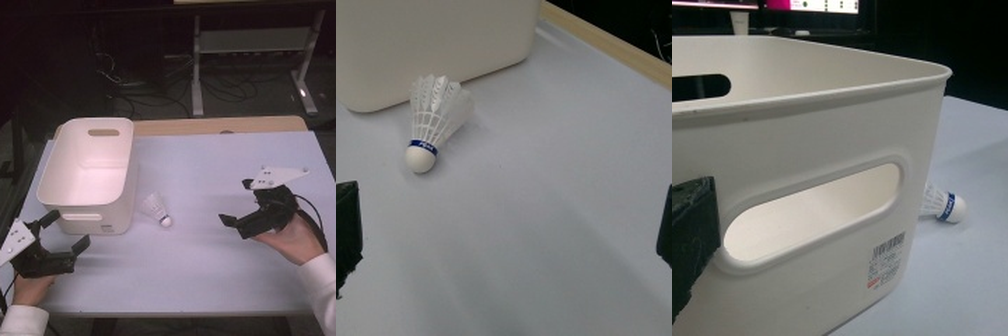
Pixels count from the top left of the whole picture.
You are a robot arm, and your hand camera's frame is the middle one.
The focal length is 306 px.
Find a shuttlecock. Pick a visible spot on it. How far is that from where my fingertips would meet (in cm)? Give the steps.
Where the fingertips would meet: pixel (502, 185), depth ~ 11.2 cm
Shuttlecock: pixel (433, 122), depth ~ 26.1 cm
Ahead = object depth - fingertip depth = 26.1 - 11.2 = 14.9 cm
Right of the fingertips ~ -4.7 cm
Down from the fingertips ~ -4.5 cm
Straight-line distance = sqrt(ahead**2 + right**2 + down**2) = sqrt(14.9**2 + (-4.7)**2 + (-4.5)**2) = 16.3 cm
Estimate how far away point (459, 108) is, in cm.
27.0
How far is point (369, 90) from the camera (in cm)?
29.1
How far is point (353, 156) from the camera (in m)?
0.281
